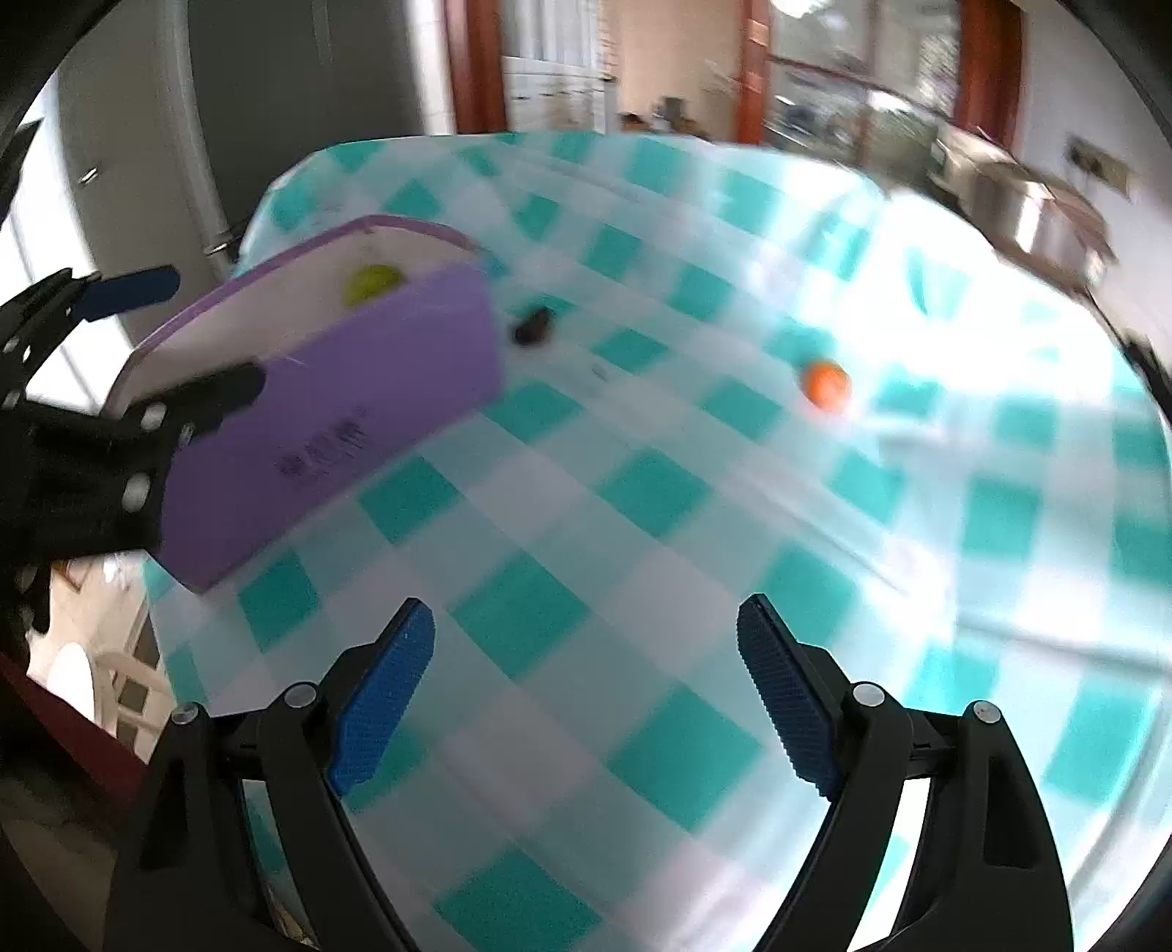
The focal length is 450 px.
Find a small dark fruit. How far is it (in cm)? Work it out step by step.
Position in the image: (533, 326)
Endpoints: (515, 344), (554, 312)
Size in pixels = sqrt((554 - 515)**2 + (344 - 312)**2) = 50 px
Physical size ~ 4.4 cm
Depth = focal length * physical size / size in pixels = 450 * 4.4 / 50 = 39.6 cm
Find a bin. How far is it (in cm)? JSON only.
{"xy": [330, 433], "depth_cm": 24.5}
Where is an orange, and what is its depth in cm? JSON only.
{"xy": [826, 383], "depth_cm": 31.2}
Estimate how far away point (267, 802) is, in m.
0.151
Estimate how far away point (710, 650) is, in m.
0.213
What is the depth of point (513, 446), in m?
0.306
